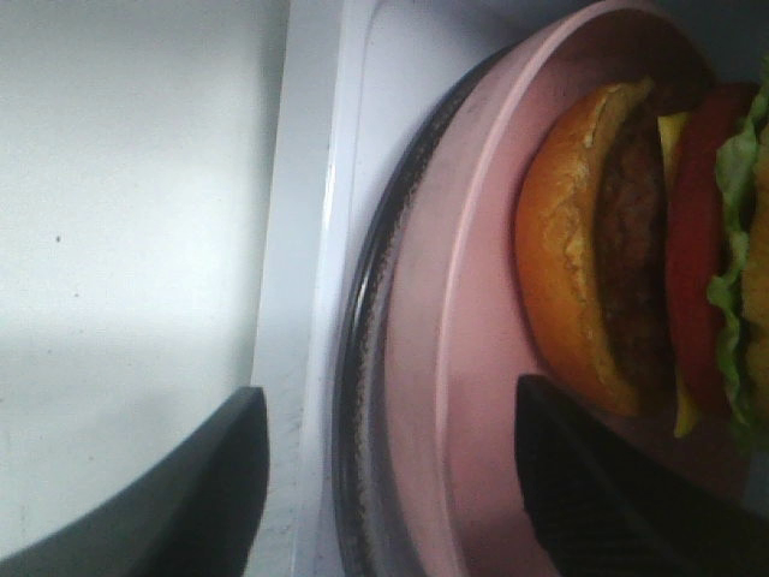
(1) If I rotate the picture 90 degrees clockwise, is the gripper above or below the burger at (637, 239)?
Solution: above
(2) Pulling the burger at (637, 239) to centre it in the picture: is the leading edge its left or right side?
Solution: left
